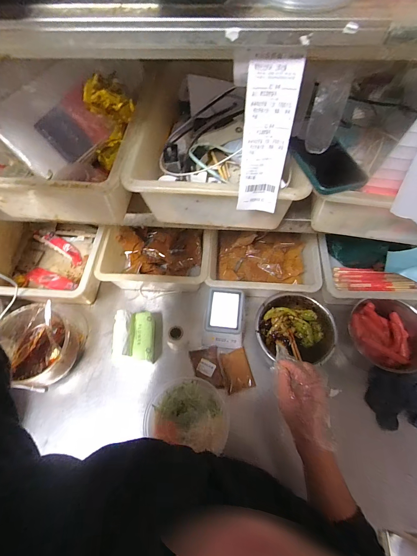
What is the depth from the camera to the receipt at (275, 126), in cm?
34.0
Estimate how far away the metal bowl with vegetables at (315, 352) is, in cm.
69.2
